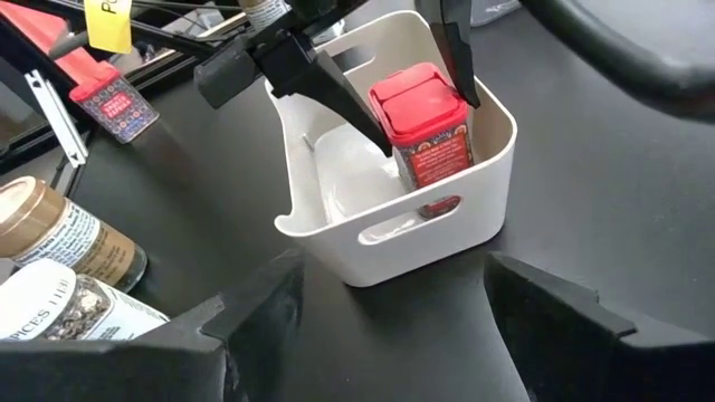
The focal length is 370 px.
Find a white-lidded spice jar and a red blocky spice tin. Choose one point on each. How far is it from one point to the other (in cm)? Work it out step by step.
White-lidded spice jar: at (60, 306), depth ≈ 19.1 cm
Red blocky spice tin: at (420, 107), depth ≈ 20.9 cm
Gap in the image plane ≈ 22.1 cm
Depth gap = 20.9 - 19.1 = 1.8 cm
Total distance = √(gap in the image plane² + depth gap²) = √(22.1² + 1.8²) = 22.2 cm
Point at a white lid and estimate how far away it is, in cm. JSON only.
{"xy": [36, 292], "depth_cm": 18.9}
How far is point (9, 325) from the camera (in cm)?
18.1
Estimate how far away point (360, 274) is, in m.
0.23
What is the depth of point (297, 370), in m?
0.23
